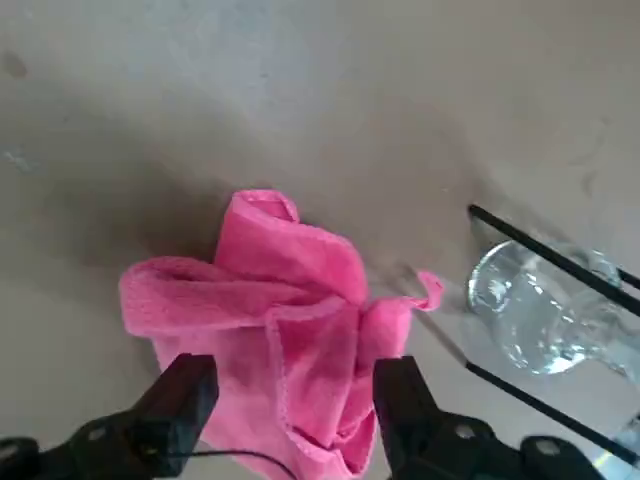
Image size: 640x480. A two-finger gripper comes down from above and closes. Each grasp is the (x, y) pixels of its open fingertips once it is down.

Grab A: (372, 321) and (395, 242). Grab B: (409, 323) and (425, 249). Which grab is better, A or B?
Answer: B

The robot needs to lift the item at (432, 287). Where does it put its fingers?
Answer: [[410, 312], [424, 262]]

